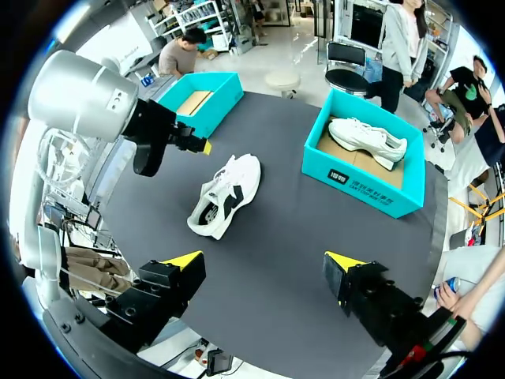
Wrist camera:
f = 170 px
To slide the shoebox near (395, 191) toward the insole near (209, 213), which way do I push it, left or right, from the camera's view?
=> left
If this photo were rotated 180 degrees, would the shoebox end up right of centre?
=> no
